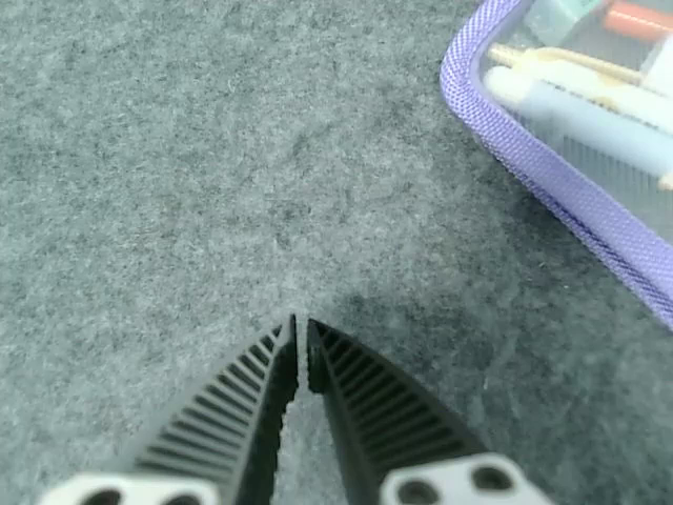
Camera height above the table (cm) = 15.5
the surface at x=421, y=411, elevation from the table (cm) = 5.5
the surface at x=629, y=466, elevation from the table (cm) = 0.0
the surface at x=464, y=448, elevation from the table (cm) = 6.3
